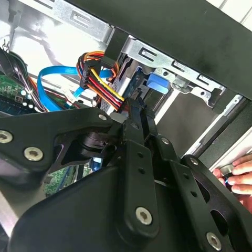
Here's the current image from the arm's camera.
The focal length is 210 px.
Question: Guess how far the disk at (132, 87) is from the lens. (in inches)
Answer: Roughly 6.8 inches.

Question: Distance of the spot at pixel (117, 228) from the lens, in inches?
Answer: Roughly 2.5 inches.

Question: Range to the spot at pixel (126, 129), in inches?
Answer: Roughly 4.6 inches.

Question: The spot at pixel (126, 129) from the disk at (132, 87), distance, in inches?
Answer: Roughly 2.6 inches.

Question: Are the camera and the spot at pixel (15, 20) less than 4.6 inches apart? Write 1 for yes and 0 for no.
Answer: 0

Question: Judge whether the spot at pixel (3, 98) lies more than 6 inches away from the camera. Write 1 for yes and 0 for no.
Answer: 1

